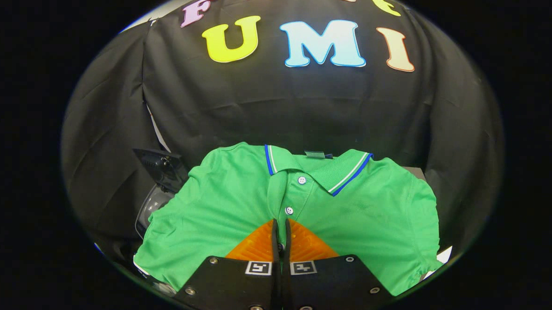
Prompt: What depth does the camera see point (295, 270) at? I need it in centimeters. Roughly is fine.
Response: 6 cm.

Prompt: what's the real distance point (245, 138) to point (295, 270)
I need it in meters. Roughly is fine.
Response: About 0.85 m, straight-line.

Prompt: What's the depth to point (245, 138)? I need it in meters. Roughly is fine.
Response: 0.87 m, roughly.

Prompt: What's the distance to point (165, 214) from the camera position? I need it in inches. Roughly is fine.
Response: Its depth is about 6 in.

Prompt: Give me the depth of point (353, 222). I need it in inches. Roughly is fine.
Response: Point (353, 222) sits about 5 in away.

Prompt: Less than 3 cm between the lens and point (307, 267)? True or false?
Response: false

